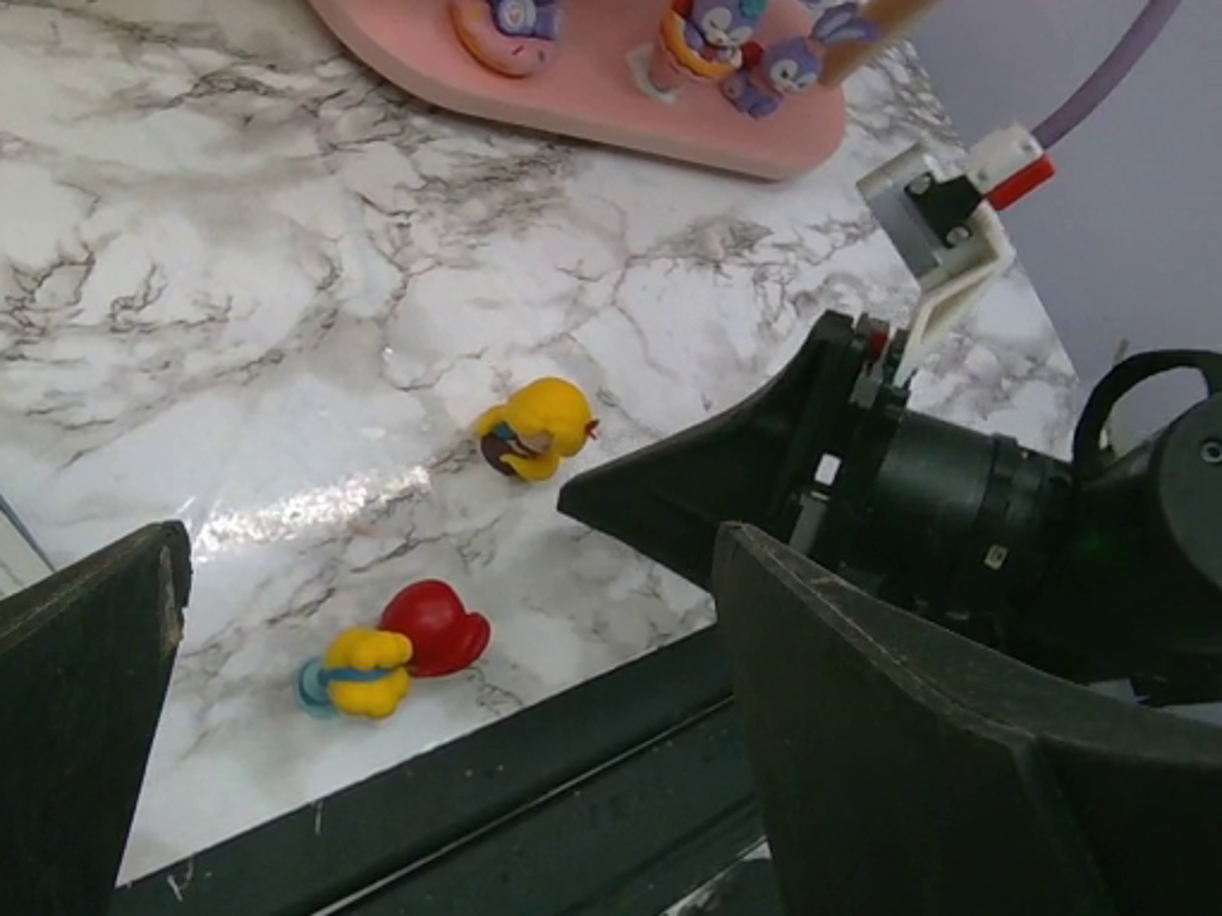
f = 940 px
Measured across, the yellow toy at (362, 678) comes to 0.03m.
Measured from the camera, the farther of the purple rabbit at (723, 20) and the yellow toy at (362, 678) is the purple rabbit.
A string stretched from the purple rabbit at (723, 20) to the yellow toy at (362, 678) would measure 0.38m.
